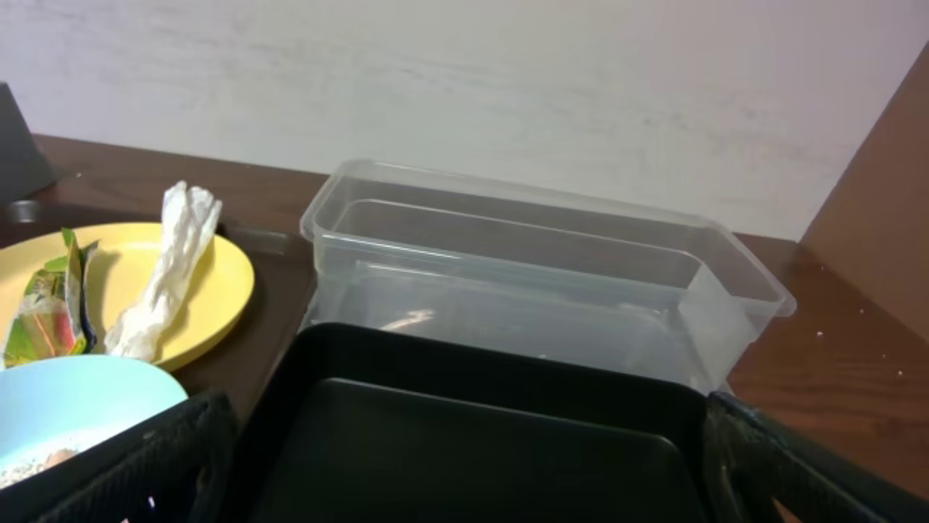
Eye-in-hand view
Suppose the yellow plate at [131, 240] gets bumped rightward in the photo. Does that move it toward the centre?
Yes.
To move the smooth light blue bowl at [76, 398] closer to the middle of the picture, which way would it have to go, right or left?
Right.
